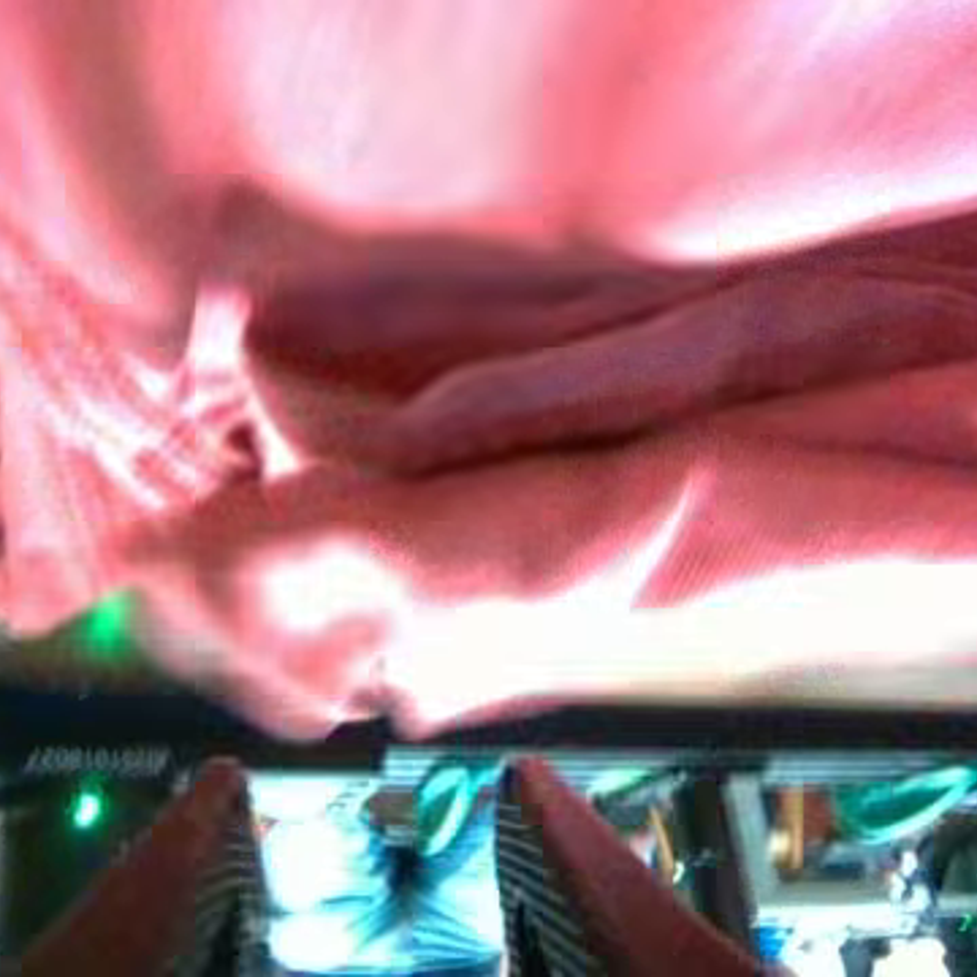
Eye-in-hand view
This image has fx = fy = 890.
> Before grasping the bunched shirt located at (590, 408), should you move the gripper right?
Yes
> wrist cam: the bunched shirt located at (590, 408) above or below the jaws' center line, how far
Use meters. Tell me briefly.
Around 0.024 m up, I think.
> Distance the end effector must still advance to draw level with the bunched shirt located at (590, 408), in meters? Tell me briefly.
Something like 0.055 m.
